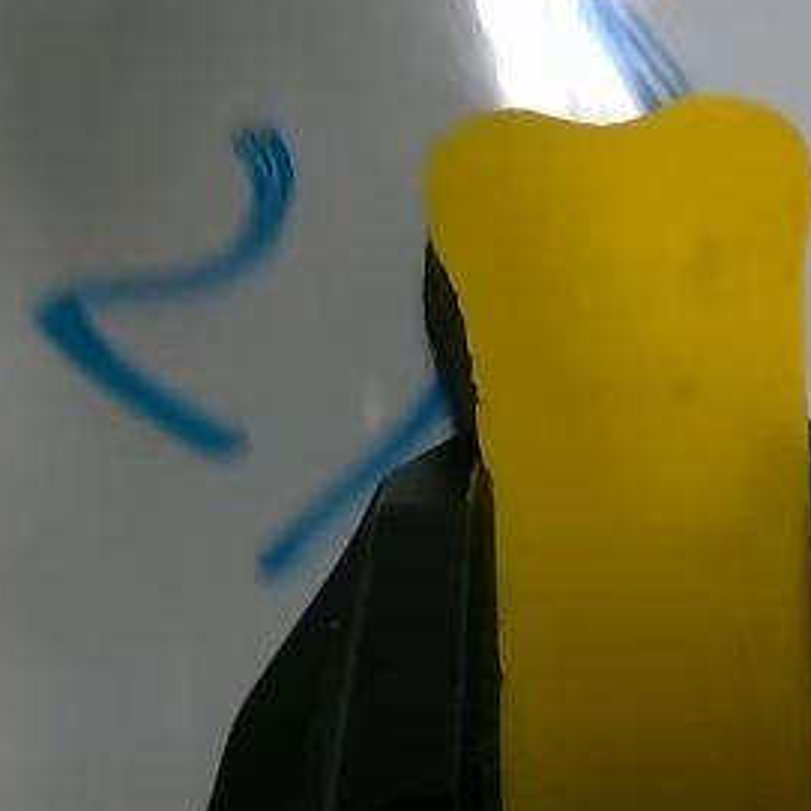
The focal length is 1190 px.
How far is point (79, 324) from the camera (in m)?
0.123
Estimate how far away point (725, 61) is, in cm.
13.7
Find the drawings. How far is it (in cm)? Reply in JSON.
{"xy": [139, 378], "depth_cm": 12.3}
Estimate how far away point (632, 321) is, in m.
0.088
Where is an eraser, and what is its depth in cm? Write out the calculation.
Position in the image: (644, 552)
Opposite edges: (494, 539), (810, 515)
Span in the image = sqrt((810 - 494)**2 + (539 - 515)**2) = 317 px
Actual span ~ 2.3 cm
Depth = focal length * actual span / span in the image = 1190 * 2.3 / 317 = 8.6 cm
